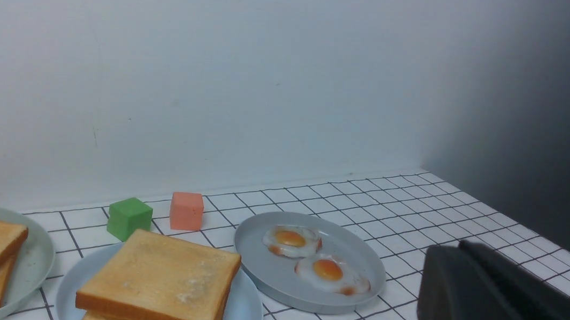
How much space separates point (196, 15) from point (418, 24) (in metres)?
0.409

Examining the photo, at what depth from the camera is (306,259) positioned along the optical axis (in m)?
0.598

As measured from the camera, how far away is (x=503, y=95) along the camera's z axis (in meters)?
1.078

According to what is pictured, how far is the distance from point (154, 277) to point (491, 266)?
0.381 metres

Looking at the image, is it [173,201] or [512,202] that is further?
[512,202]

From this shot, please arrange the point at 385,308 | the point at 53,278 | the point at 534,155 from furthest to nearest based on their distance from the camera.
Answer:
the point at 534,155
the point at 385,308
the point at 53,278

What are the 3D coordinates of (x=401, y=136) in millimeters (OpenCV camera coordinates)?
(221, -46, 931)

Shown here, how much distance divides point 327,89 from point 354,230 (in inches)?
8.80

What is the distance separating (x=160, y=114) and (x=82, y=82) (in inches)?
4.14

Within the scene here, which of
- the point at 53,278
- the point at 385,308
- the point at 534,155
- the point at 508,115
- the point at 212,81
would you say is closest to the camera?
the point at 53,278

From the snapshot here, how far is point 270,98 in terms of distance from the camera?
2.335ft

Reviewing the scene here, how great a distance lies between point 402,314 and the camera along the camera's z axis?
0.553m

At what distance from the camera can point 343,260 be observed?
62.4 cm

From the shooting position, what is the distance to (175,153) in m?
0.656

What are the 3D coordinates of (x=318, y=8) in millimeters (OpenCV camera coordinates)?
(47, -215, 692)

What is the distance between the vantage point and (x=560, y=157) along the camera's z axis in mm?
1384

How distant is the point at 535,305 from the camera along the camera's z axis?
87mm

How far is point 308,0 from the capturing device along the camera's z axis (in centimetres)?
67.6

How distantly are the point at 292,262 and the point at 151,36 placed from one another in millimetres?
318

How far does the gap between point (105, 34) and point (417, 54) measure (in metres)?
0.538

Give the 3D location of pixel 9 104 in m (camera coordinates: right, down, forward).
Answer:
(-0.294, -0.059, 0.512)

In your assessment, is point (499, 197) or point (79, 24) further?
point (499, 197)
